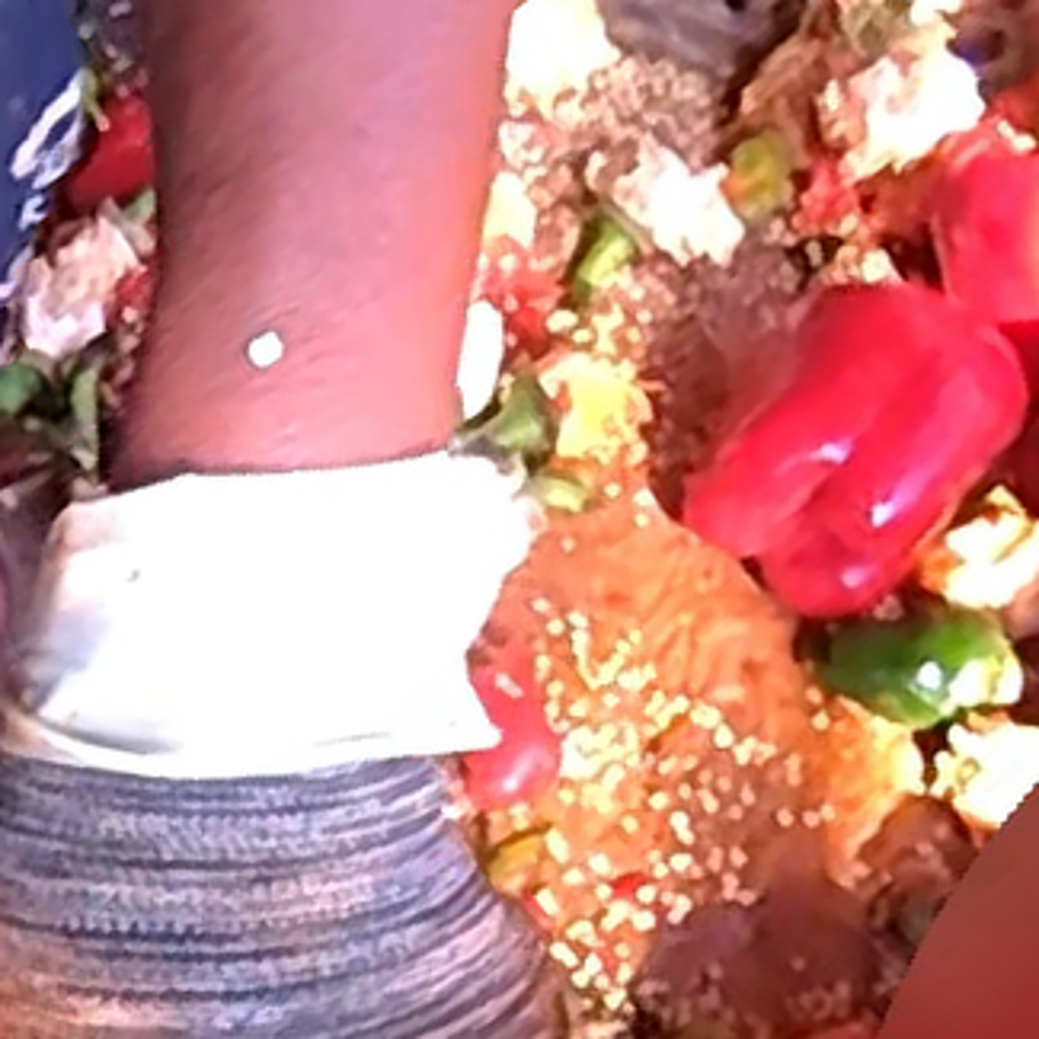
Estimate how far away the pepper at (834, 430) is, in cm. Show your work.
Endpoints: (976, 314), (763, 583)
Actual span ≈ 9.6 cm
Span in the image = sqrt((976 - 763)^2 + (583 - 314)^2) = 343 px
Focal length ≈ 1930 px
Depth = focal length * actual span / span in the image = 1930 * 9.6 / 343 = 54.0 cm
